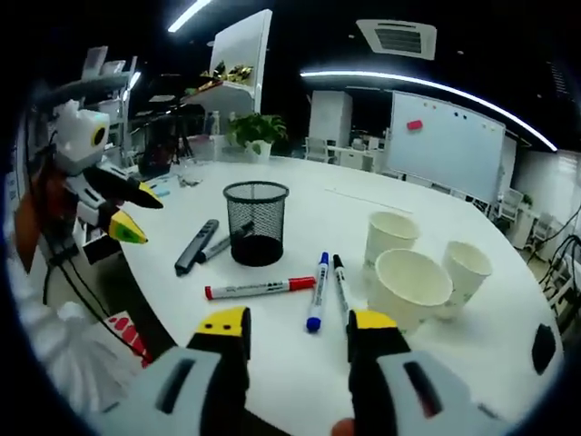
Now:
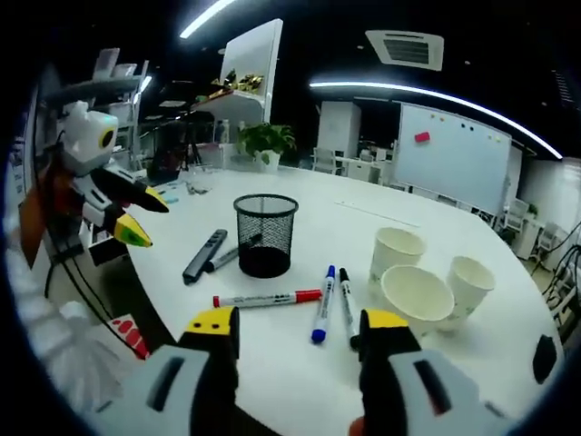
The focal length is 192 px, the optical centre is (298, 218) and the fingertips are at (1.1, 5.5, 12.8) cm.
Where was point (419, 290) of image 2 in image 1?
[414, 275]
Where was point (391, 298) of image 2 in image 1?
[386, 283]
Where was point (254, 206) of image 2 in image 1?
[244, 193]
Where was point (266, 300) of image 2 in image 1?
[259, 288]
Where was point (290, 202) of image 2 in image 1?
[281, 188]
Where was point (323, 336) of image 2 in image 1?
[318, 324]
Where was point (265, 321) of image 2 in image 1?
[258, 310]
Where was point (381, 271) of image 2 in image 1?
[376, 255]
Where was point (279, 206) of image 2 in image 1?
[269, 192]
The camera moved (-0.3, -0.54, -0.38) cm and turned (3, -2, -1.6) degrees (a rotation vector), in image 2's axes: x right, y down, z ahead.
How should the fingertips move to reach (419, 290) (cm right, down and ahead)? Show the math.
In image 1: (414, 275)
Lens distortion: too large to triangulate
Depth by eye ≈ 15.7 cm
Right of the camera ≈ 12.3 cm
Down from the camera ≈ 7.4 cm
Offset = (right, down, depth) − fingertips = (12.3, 7.4, 15.7) − (1.1, 5.5, 12.8) = (11.2, 1.9, 2.9) cm
Is that point where the fingertips would close? no
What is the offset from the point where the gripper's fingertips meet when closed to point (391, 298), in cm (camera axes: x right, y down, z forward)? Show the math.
In image 1: (386, 283)
Lens distortion: too large to triangulate
Depth by eye ≈ 16.3 cm
Right of the camera ≈ 9.2 cm
Down from the camera ≈ 8.0 cm
Offset = (right, down, depth) − fingertips = (9.2, 8.0, 16.3) − (1.1, 5.5, 12.8) = (8.1, 2.5, 3.5) cm
Is that point where the fingertips would close? no
